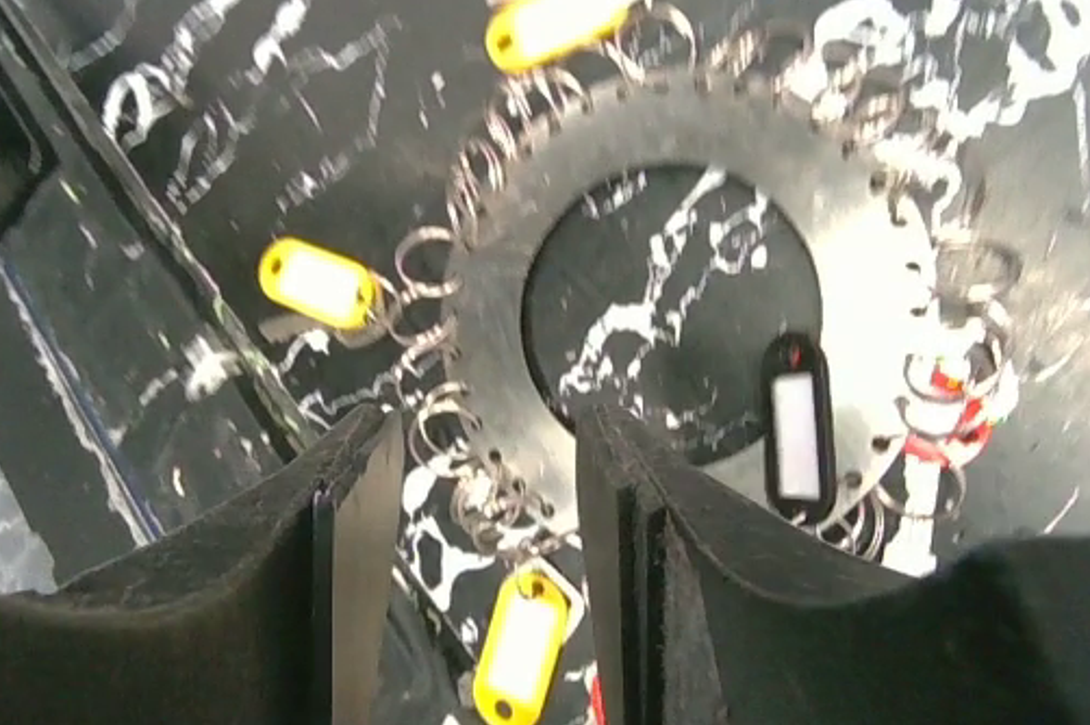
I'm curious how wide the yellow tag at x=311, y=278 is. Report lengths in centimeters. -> 2.2 centimeters.
